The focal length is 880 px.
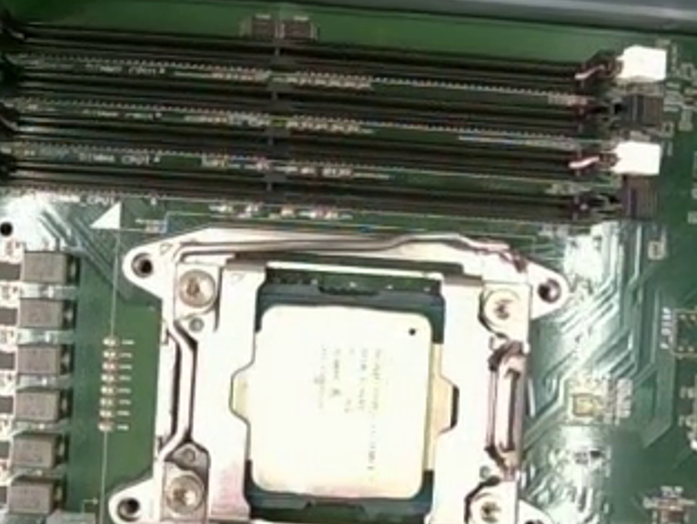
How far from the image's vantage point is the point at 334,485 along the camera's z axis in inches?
7.74

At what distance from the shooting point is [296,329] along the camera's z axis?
0.198 meters

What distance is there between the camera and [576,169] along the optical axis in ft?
0.691

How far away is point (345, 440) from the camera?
19.7 centimetres

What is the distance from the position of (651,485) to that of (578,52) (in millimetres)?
104

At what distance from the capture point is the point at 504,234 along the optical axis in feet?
0.695

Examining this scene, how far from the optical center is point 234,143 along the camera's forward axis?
8.10 inches

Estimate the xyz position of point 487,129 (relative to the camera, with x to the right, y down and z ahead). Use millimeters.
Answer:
(32, -31, 212)

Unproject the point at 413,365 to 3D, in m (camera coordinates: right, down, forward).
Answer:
(0.015, 0.024, 0.200)

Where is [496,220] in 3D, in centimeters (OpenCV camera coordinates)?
(3.4, -0.9, 21.1)

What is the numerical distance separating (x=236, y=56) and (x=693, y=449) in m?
0.143

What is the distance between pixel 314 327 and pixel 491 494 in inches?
2.21

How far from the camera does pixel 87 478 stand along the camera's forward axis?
198 mm

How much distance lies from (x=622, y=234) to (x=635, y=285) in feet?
0.041

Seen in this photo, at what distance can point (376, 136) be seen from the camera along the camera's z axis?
0.685 feet

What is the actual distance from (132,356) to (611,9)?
0.136 metres

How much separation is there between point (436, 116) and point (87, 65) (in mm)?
82

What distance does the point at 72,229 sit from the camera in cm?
20.1
